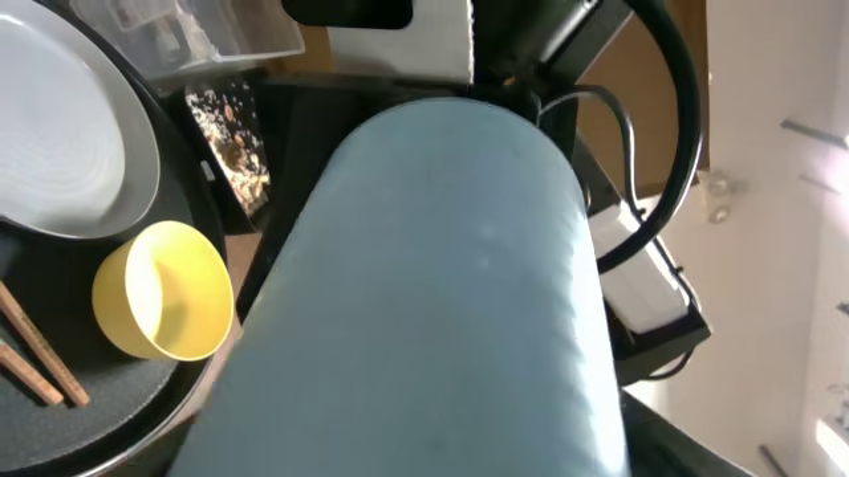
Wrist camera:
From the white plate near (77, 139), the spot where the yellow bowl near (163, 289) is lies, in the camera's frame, 1.8 in right, 5.1 in down and 1.7 in forward.
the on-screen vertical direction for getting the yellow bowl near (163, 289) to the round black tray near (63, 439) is down
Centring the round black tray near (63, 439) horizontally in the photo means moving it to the right.
